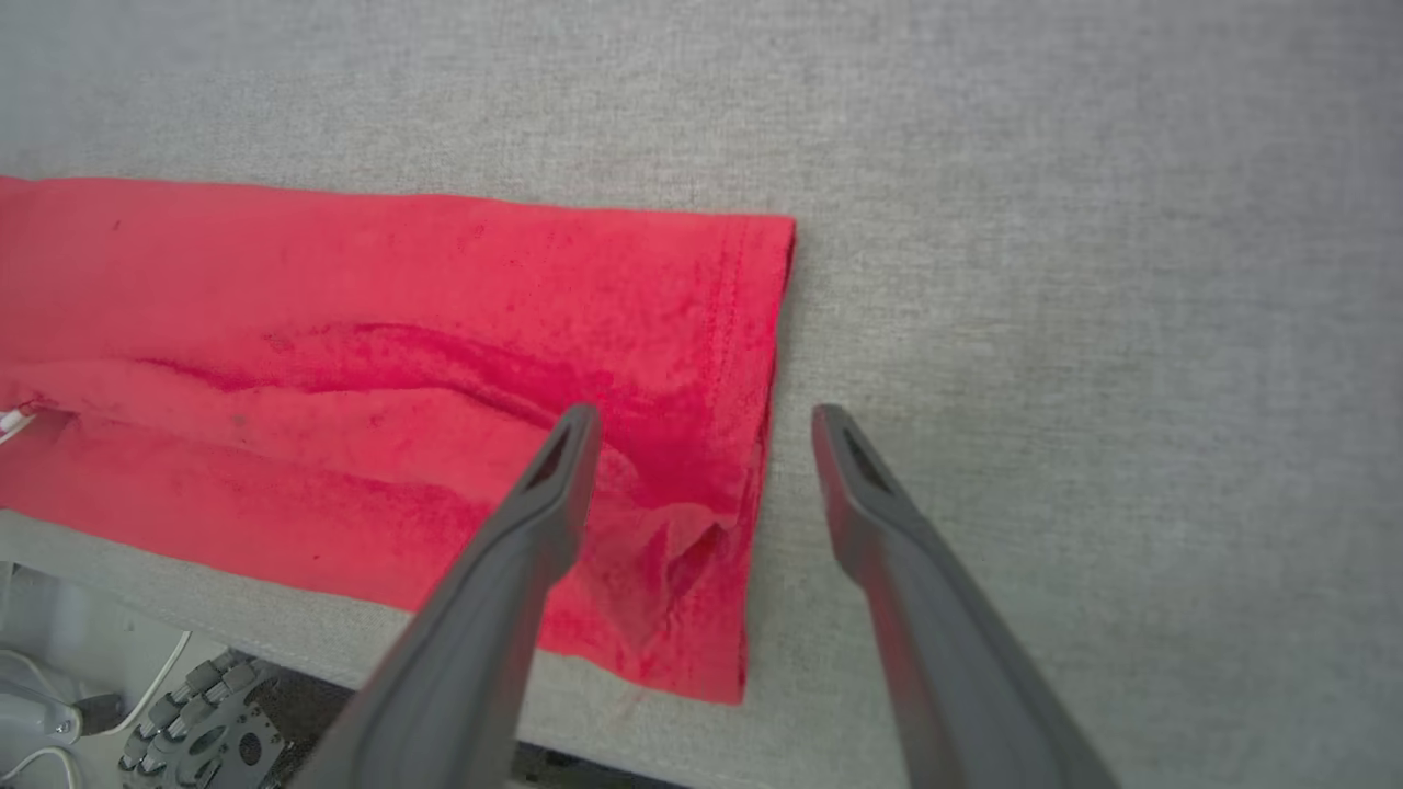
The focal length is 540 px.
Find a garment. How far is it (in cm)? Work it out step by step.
Pixel: (299, 359)
Endpoints: (372, 599), (397, 197)
Size in pixels = sqrt((397 - 372)**2 + (599 - 197)**2) = 403 px
Physical size ~ 12.9 cm
Distance from the camera = focal length * physical size / size in pixels = 540 * 12.9 / 403 = 17.3 cm
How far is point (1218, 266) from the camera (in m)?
0.121
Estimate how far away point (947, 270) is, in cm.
13.5
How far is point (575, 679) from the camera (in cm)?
15.5
